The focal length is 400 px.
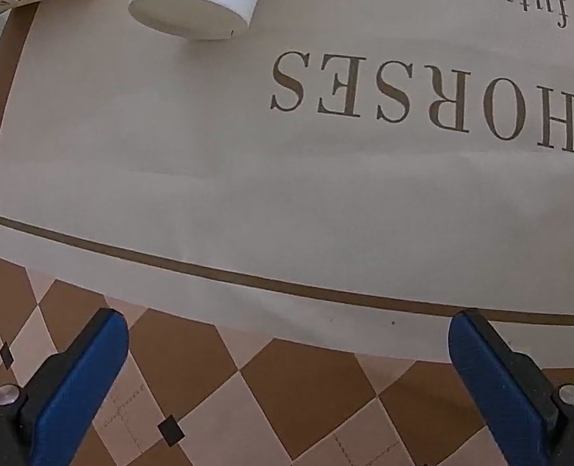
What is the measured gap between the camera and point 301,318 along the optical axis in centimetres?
16.2

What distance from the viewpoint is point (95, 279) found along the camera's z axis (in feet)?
0.592

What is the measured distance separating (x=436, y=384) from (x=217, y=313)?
9.9 cm

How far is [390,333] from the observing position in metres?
0.155

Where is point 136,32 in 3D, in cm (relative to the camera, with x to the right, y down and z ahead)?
(-8.0, -10.4, 17.9)

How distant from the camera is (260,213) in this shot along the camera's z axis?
16.6 cm

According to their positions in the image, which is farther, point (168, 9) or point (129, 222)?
point (129, 222)

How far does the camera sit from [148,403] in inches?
6.88

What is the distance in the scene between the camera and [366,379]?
157mm

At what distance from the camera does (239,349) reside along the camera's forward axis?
0.167 metres

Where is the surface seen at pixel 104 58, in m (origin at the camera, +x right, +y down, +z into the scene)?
(-0.099, -0.092, 0.182)

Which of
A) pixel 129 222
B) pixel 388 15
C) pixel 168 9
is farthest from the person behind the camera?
pixel 129 222

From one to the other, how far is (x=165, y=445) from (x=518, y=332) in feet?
0.567

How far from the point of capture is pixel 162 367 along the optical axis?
173 millimetres

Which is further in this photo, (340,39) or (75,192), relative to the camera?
(75,192)

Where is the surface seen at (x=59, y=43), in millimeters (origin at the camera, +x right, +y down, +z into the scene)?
(-138, -111, 189)

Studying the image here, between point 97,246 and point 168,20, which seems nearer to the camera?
point 168,20

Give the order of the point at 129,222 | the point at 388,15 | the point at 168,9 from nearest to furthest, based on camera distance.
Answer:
the point at 168,9, the point at 388,15, the point at 129,222

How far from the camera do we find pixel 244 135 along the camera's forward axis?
167mm

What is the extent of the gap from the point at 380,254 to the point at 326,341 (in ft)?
0.138

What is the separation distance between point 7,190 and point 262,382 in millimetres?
182

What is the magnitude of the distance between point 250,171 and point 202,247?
0.129 ft

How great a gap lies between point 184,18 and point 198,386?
0.162 m
